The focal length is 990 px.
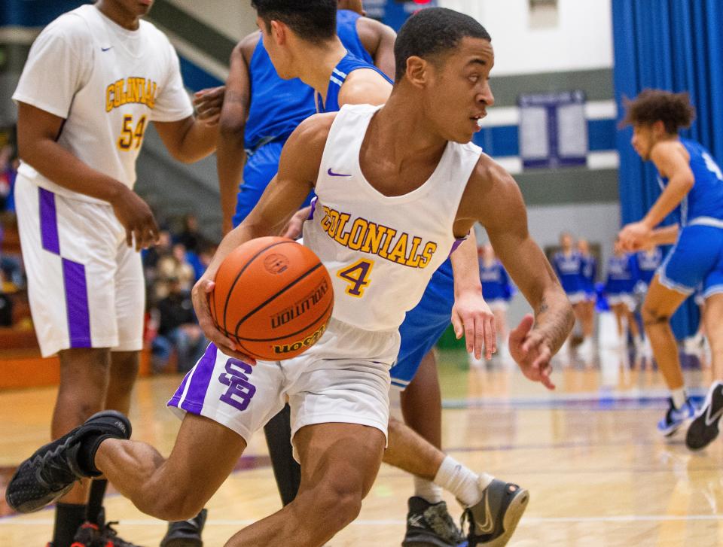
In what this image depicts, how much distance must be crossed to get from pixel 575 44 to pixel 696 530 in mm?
17578

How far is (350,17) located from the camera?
3.64 meters

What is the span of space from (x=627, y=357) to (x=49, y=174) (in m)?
12.4

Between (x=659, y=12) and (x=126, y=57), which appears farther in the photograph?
(x=659, y=12)

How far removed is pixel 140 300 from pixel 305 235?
1.07 meters

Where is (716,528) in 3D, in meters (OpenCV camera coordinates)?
(1.29, 0.93, 3.57)

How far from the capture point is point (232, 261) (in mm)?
2564

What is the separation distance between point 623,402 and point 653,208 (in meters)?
2.57

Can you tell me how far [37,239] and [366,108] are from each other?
1.39m

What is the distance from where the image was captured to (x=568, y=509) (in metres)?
4.04

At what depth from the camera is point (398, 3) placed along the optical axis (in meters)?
14.3

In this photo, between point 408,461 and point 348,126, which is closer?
point 348,126

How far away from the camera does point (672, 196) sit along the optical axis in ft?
19.4

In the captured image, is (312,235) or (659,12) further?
(659,12)

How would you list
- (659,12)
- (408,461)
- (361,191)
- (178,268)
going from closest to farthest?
(361,191)
(408,461)
(178,268)
(659,12)

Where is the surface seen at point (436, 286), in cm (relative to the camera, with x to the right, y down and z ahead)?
(26, 4, 345)

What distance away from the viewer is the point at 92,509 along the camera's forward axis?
3.54m

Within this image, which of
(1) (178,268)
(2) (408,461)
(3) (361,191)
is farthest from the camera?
(1) (178,268)

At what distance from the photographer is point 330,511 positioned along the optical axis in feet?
8.33

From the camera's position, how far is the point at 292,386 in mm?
2820

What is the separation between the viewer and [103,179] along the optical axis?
3.50 meters

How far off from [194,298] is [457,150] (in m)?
0.85

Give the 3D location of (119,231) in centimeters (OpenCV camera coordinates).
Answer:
(-91, -16, 369)
